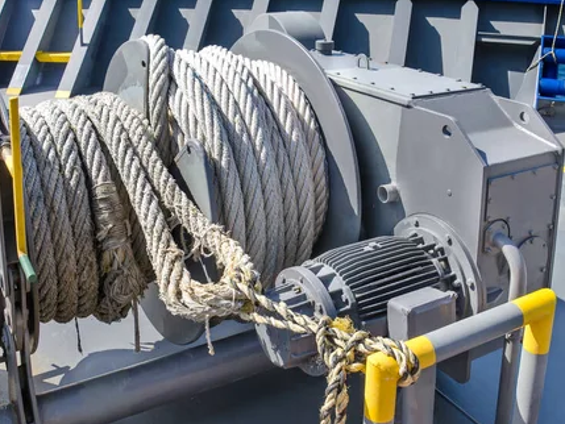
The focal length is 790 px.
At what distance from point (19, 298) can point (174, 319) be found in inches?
29.5

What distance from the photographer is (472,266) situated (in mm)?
2495

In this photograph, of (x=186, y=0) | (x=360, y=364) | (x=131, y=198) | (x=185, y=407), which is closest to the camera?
(x=360, y=364)

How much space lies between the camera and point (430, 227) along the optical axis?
2628 millimetres

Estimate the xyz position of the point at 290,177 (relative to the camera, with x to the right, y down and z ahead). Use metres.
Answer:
(0.03, -0.12, 2.84)

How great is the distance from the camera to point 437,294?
2286 millimetres

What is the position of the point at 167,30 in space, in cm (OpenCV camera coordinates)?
(-107, -168, 737)

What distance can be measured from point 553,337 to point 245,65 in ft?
6.16

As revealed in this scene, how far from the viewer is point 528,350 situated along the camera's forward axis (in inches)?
86.0

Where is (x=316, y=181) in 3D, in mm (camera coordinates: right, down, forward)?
(126, -114, 2927)

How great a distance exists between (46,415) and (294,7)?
506 cm

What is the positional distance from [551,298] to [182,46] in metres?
5.73

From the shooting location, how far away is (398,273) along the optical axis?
8.14ft

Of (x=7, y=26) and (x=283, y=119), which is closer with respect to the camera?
(x=283, y=119)

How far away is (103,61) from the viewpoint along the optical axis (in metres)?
7.53

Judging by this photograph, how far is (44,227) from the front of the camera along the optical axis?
254 cm

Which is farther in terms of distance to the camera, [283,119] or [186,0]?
[186,0]

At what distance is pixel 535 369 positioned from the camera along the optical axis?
219cm

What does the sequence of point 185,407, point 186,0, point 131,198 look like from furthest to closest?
point 186,0, point 185,407, point 131,198

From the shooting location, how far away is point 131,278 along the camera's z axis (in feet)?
9.00

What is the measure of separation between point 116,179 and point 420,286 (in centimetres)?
110

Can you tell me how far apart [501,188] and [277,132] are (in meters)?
0.84

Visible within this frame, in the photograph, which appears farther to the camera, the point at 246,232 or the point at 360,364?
the point at 246,232
